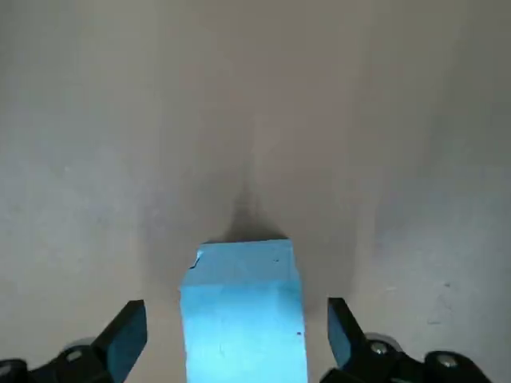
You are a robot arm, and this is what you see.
Input: i need the depth for the blue foam block @ (243, 320)
Use mm.
Output: ~145mm
Input: sideways and vertical correction to aim the gripper at the blue foam block @ (243, 320) in mm?
Output: right: 3mm / down: 4mm
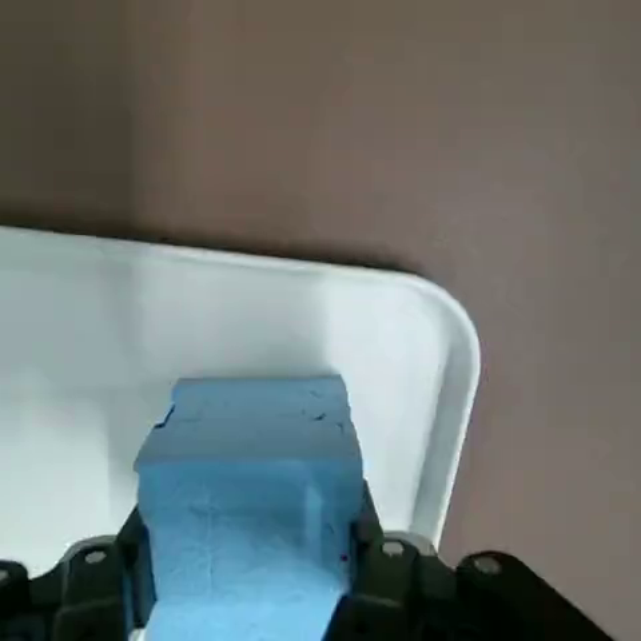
Input: i need the depth for the blue foam block @ (253, 461)
Use mm.
Output: ~128mm
Input: sideways and vertical correction to aim the gripper at the blue foam block @ (253, 461) in mm?
Output: left: 1mm / up: 23mm
